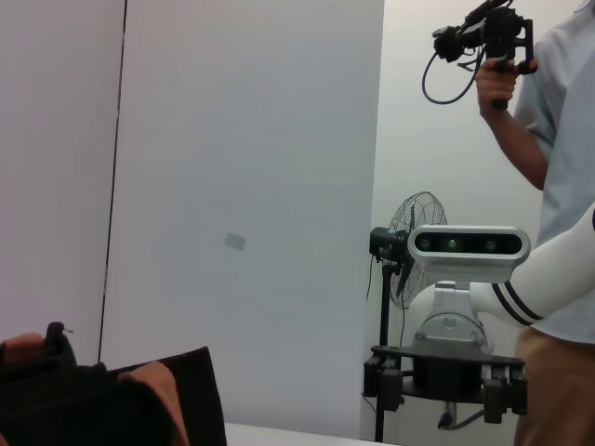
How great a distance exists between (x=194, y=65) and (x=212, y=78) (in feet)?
0.12

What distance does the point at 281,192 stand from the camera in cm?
83.1

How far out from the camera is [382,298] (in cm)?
186.5

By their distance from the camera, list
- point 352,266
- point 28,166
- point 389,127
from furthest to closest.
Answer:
point 389,127 → point 352,266 → point 28,166

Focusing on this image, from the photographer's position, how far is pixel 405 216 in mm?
2113

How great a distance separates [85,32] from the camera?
0.79m

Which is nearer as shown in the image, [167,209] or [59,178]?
[59,178]

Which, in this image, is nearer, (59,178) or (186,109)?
(59,178)

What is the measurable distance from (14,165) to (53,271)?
15.4cm

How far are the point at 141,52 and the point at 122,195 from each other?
0.735ft

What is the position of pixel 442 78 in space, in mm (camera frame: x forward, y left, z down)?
(2094, -553, -542)

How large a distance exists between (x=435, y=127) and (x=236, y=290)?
57.69 inches

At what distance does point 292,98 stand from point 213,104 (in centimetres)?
12.1

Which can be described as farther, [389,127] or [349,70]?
[389,127]

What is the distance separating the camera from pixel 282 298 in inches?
32.67

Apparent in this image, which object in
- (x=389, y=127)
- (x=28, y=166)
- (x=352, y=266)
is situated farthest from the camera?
(x=389, y=127)

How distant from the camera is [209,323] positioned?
85.0cm

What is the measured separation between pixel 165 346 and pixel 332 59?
1.618 feet

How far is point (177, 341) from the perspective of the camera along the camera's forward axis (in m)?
0.86

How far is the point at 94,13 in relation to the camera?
809 mm

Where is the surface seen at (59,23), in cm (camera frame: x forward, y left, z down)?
(72.8, 29.4, -25.8)

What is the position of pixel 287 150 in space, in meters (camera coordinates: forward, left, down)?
(0.830, 0.005, -0.111)

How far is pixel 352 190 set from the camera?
810 millimetres
